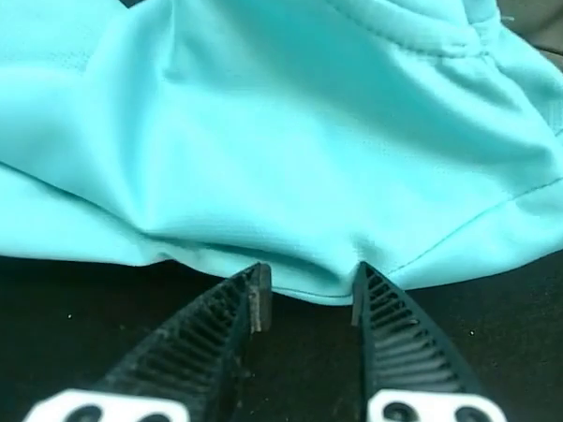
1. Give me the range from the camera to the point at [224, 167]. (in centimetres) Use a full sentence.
The point at [224, 167] appears at a camera distance of 14.4 centimetres.
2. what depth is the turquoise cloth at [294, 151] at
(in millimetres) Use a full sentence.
Seen from the camera, the turquoise cloth at [294, 151] lies at a depth of 148 millimetres.
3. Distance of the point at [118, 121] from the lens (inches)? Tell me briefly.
The depth of the point at [118, 121] is 5.6 inches.
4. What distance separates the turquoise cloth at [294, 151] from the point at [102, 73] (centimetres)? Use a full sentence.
Measured point to point, the turquoise cloth at [294, 151] and the point at [102, 73] are 6.8 centimetres apart.
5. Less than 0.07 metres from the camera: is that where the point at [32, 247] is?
nope
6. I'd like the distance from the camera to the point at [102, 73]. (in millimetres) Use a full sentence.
The distance from the camera to the point at [102, 73] is 140 millimetres.
